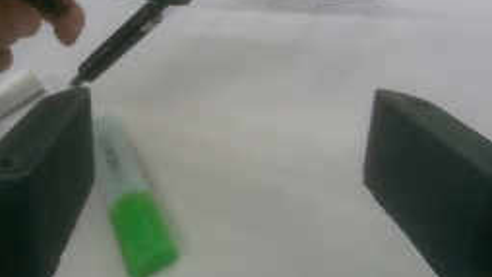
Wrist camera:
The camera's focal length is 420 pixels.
Q1. How wide do my fingers need to spread to hold the green highlighter at (144, 239)?
A1. 2.2 cm

Q2. distance from camera to the green highlighter at (144, 239)?
A2. 19.7 cm

